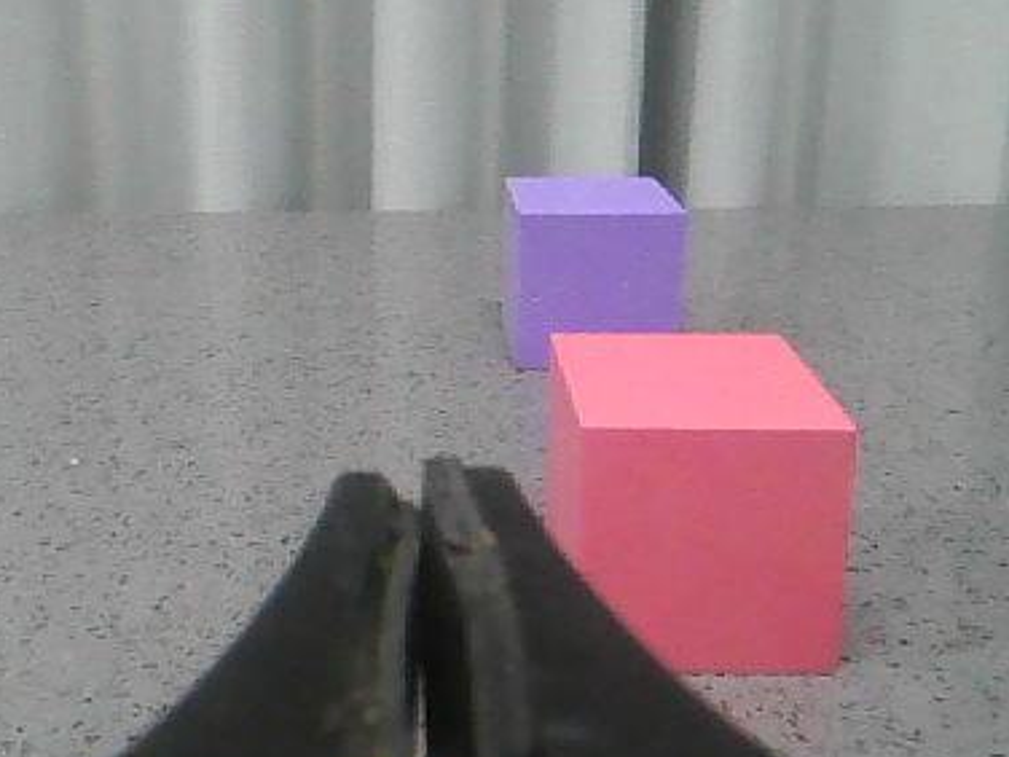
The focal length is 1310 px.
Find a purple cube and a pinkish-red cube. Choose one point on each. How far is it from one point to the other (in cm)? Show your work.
Purple cube: pixel (594, 248), depth ≈ 47.6 cm
Pinkish-red cube: pixel (701, 449), depth ≈ 28.6 cm
Offset in the image plane ≈ 4.5 cm
Depth offset = 47.6 - 28.6 = 19.0 cm
Distance = √(offset in the image plane² + depth offset²) = √(4.5² + 19.0²) = 19.5 cm
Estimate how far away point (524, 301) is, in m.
0.483
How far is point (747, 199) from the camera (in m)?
0.742
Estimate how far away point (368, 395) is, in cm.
46.3
